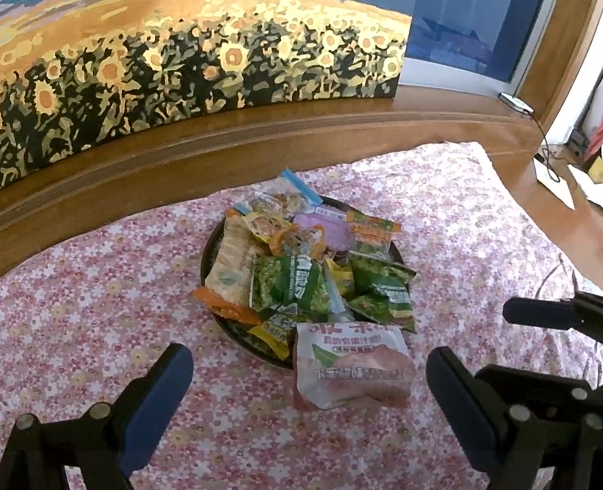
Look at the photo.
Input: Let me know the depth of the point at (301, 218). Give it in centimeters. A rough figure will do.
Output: ~28 centimeters
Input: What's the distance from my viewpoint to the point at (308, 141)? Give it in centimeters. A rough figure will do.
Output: ~29 centimeters
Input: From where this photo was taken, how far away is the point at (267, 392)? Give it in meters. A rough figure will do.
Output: ~0.19 meters
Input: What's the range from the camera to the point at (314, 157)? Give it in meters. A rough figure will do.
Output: ~0.31 meters
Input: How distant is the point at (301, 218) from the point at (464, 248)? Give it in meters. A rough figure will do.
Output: ~0.19 meters
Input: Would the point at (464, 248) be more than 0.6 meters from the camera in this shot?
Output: Nope
